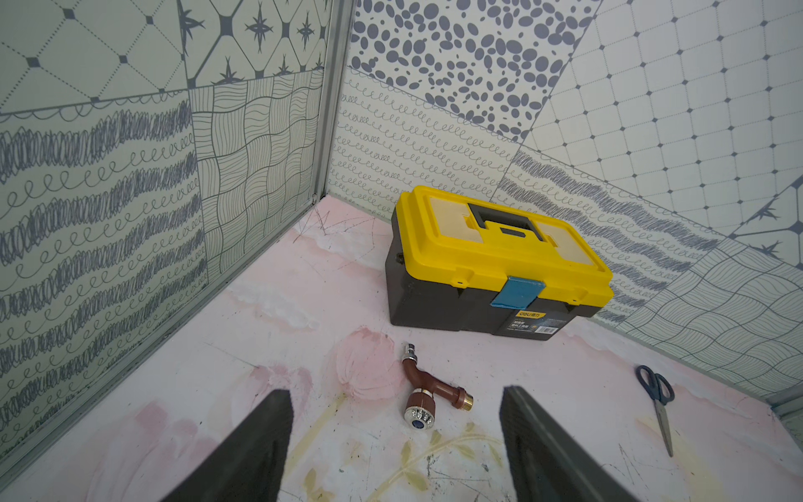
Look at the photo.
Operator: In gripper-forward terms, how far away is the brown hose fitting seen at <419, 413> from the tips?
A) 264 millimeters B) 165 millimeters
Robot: B) 165 millimeters
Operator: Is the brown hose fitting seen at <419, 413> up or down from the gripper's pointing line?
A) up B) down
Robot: B) down
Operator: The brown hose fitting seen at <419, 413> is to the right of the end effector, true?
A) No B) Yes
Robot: B) Yes
